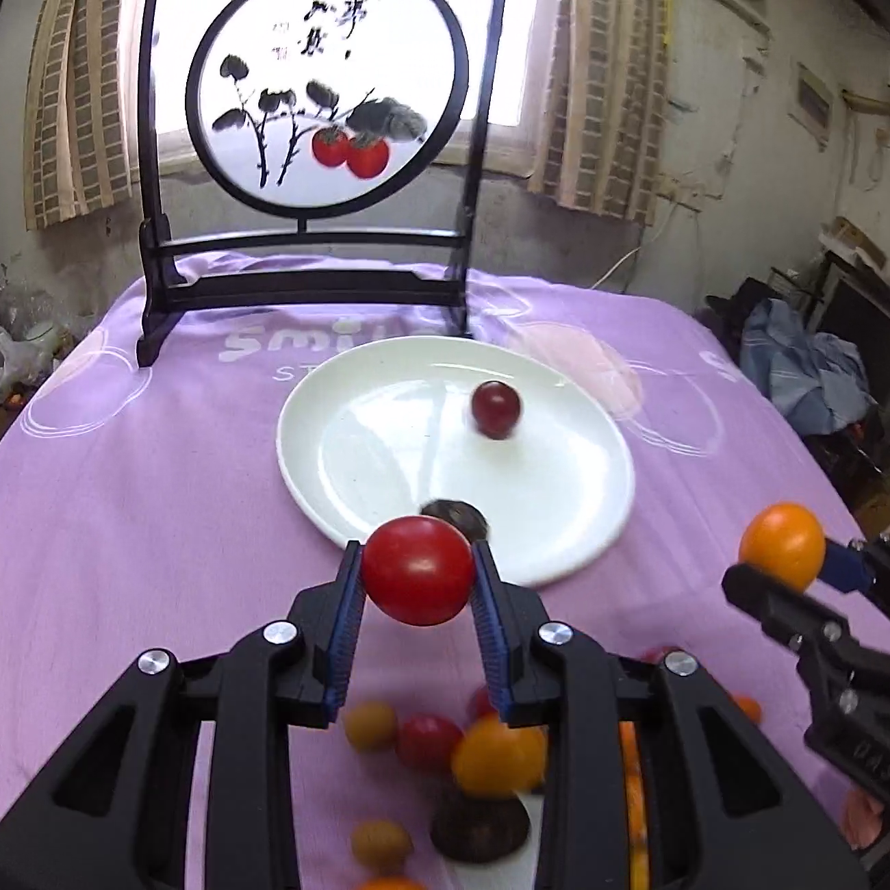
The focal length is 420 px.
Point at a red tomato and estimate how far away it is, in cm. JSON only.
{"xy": [415, 561], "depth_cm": 10.3}
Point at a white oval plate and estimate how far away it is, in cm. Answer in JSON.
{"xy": [378, 434], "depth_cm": 32.1}
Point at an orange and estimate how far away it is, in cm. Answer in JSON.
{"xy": [496, 761], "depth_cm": 13.1}
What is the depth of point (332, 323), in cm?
44.1
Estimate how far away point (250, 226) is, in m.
0.903
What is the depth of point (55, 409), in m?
0.291
